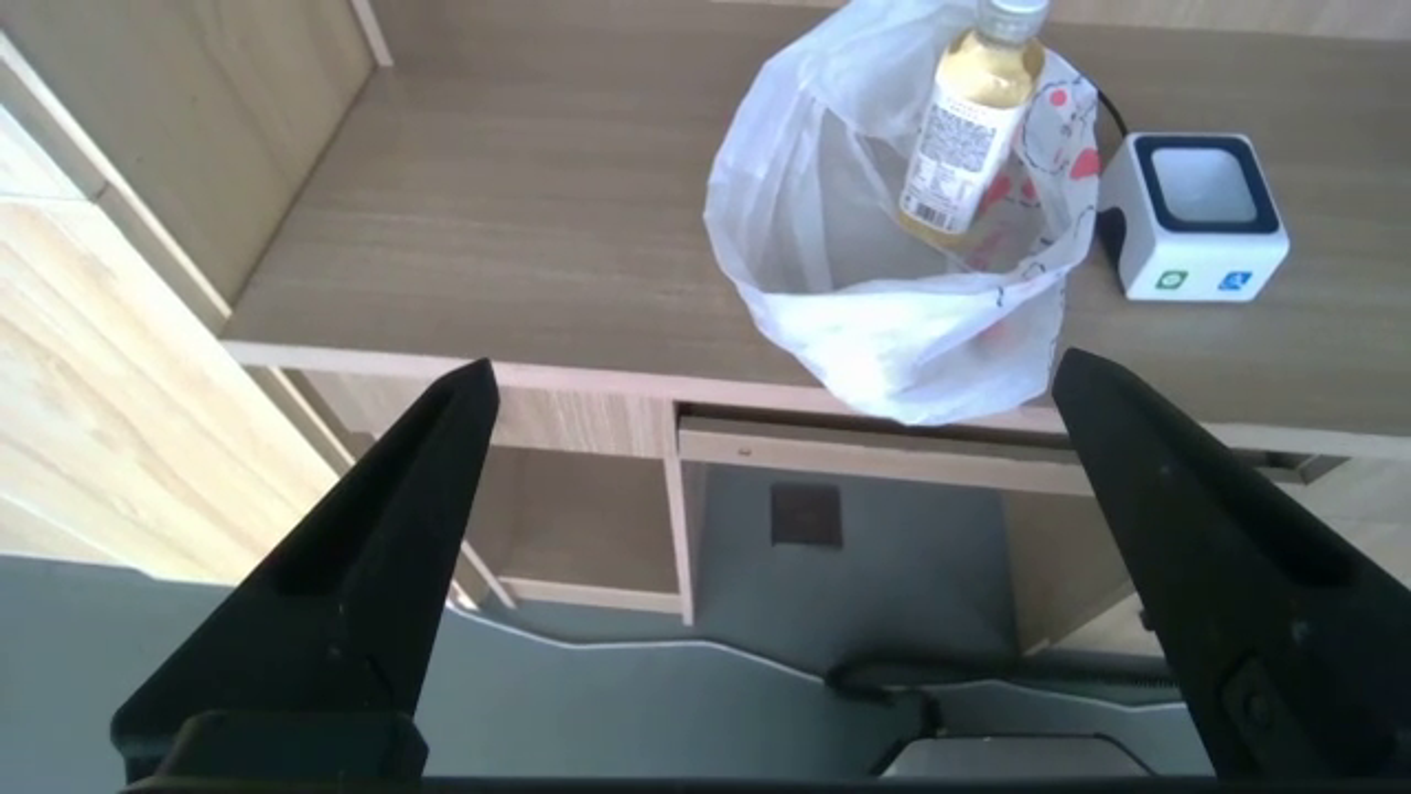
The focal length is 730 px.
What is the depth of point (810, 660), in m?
1.078
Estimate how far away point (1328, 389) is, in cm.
48.2
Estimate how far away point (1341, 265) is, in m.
0.545
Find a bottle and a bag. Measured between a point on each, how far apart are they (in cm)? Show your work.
Bottle: pixel (993, 62), depth ≈ 43.9 cm
Bag: pixel (913, 323), depth ≈ 42.1 cm
Difference in the image plane ≈ 17.0 cm
Depth difference = 43.9 - 42.1 = 1.8 cm
Distance = √(difference in the image plane² + depth difference²) = √(17.0² + 1.8²) = 17.1 cm
